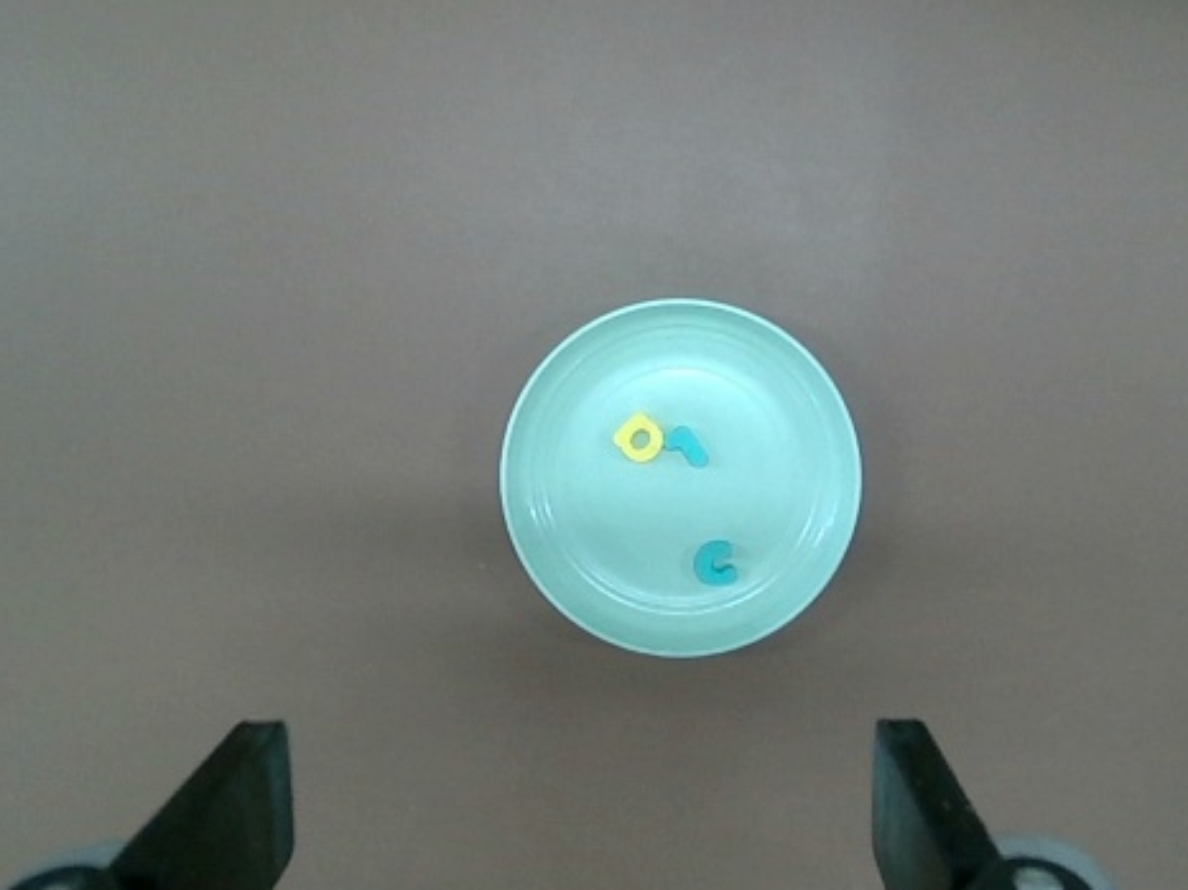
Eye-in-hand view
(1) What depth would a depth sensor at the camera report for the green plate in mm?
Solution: 562
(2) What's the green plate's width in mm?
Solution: 196
